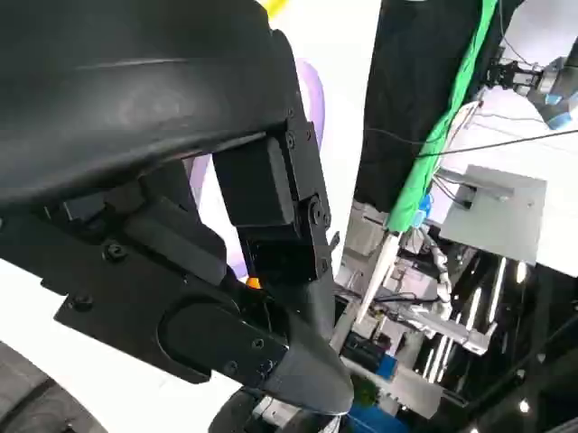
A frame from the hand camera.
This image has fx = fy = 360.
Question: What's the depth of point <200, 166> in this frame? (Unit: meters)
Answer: The camera is 0.245 m from point <200, 166>.

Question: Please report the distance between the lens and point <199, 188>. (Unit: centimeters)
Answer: Maybe 25.0 cm.

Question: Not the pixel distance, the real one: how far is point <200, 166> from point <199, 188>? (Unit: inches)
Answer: Straight line: 0.6 in.

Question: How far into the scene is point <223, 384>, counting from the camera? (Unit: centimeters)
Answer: The camera is 50.4 cm from point <223, 384>.

